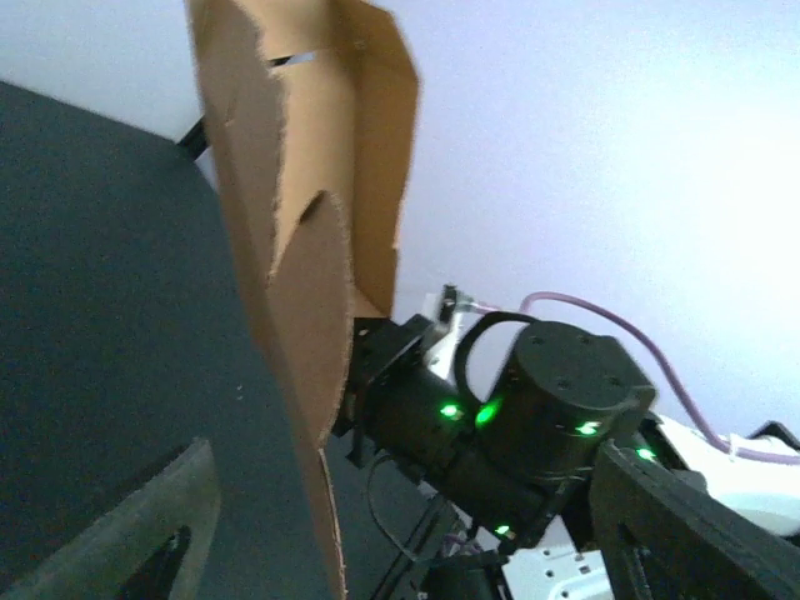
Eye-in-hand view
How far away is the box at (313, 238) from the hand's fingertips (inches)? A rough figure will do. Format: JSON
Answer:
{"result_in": 2}
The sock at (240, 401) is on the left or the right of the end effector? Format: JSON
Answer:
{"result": null}
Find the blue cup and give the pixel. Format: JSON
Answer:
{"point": null}
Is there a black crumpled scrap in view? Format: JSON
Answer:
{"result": false}
